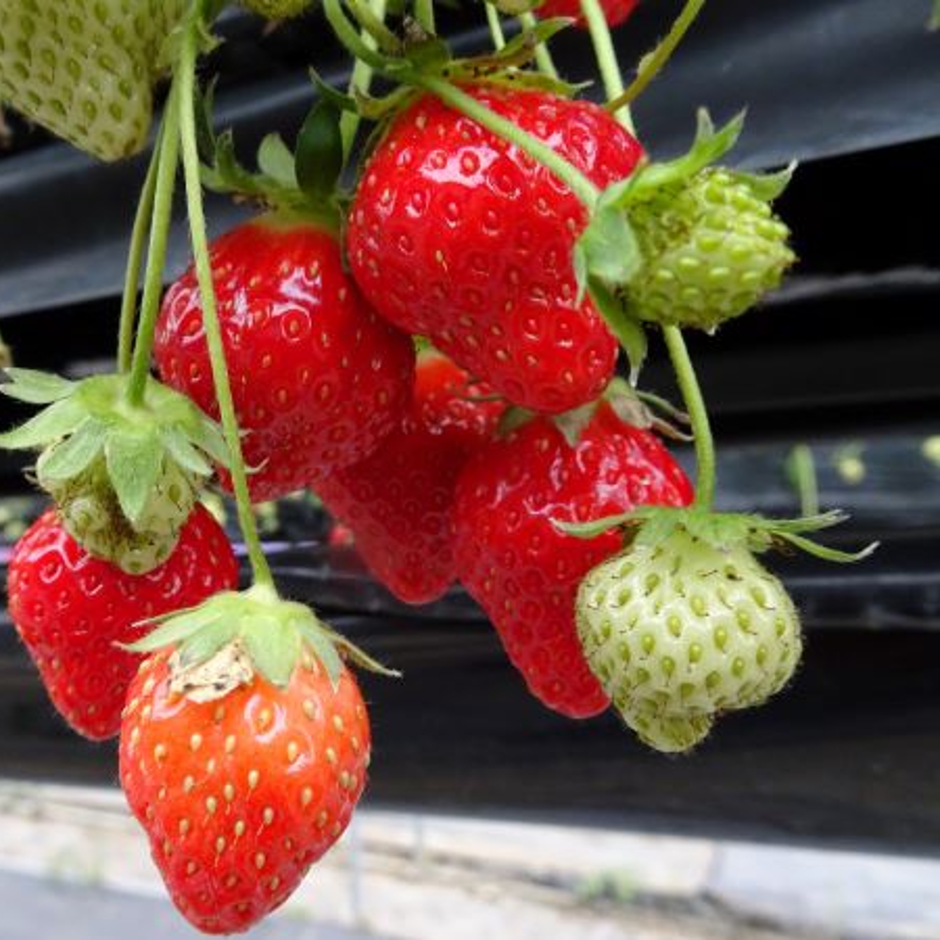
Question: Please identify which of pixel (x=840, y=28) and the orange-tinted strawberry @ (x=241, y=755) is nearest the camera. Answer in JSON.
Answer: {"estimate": "orange-tinted strawberry @ (x=241, y=755)"}

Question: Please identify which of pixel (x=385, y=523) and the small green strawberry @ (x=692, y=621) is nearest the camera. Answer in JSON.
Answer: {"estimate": "small green strawberry @ (x=692, y=621)"}

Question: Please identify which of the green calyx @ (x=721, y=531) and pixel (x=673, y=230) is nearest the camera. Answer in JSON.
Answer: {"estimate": "pixel (x=673, y=230)"}

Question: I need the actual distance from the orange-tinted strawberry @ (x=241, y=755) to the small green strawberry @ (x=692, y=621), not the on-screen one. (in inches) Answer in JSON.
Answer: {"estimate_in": 2.4}

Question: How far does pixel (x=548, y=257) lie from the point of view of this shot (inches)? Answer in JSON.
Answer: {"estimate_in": 10.0}

